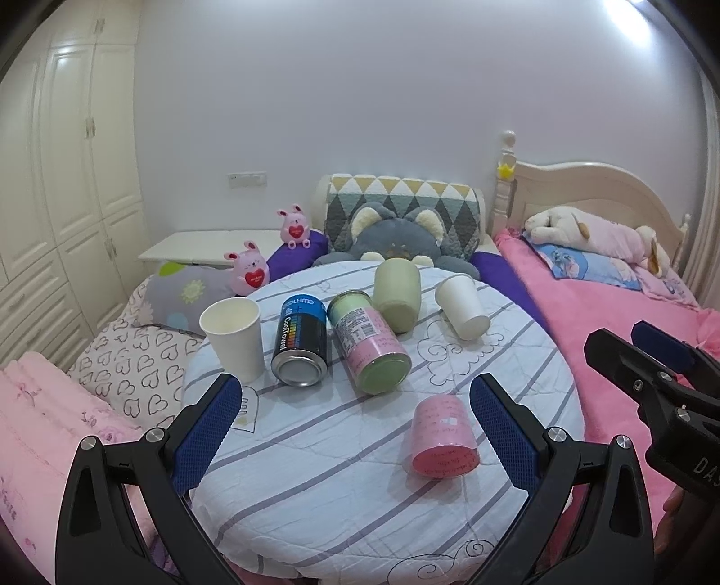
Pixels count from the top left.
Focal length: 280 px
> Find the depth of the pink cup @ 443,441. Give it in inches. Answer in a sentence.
From where the picture was taken, the pink cup @ 443,441 is about 7.8 in away.
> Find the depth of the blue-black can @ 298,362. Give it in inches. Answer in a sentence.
From where the picture was taken, the blue-black can @ 298,362 is about 11.5 in away.
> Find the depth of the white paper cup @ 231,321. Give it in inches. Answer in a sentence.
From where the picture was taken, the white paper cup @ 231,321 is about 12.5 in away.
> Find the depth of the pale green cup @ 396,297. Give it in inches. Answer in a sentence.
From where the picture was taken, the pale green cup @ 396,297 is about 15.2 in away.
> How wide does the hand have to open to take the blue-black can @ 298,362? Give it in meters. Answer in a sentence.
To grasp the blue-black can @ 298,362, the gripper must open about 0.060 m.
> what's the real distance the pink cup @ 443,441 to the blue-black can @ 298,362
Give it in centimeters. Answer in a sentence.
The estimated distance from the blue-black can @ 298,362 to the pink cup @ 443,441 is 17.2 cm.
